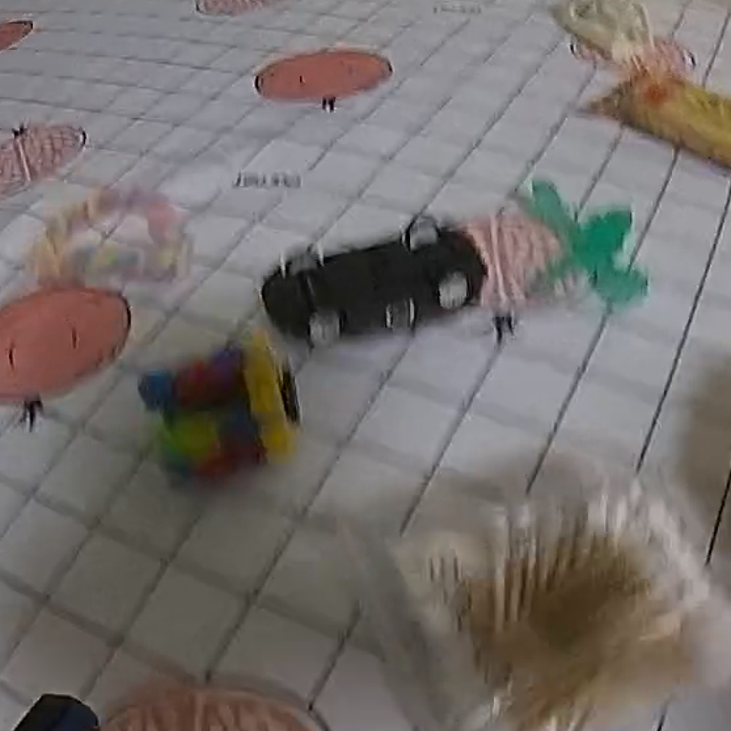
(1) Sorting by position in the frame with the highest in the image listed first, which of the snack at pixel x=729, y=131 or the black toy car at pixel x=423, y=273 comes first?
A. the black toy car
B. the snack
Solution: B
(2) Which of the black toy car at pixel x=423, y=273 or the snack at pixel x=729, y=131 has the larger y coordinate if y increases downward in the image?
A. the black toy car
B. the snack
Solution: A
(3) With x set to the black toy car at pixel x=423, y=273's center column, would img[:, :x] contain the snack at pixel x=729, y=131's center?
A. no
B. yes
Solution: A
